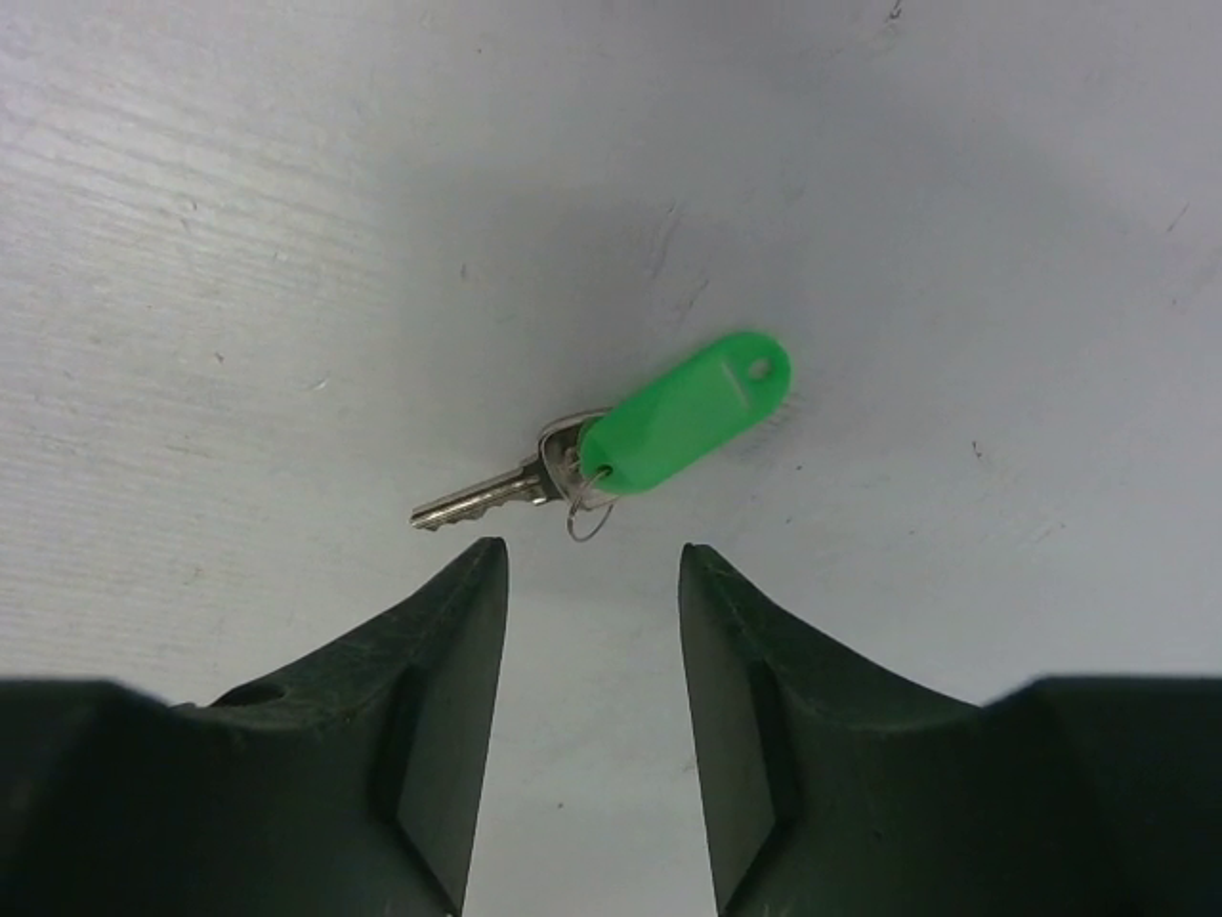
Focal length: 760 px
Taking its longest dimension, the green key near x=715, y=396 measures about 5 centimetres.
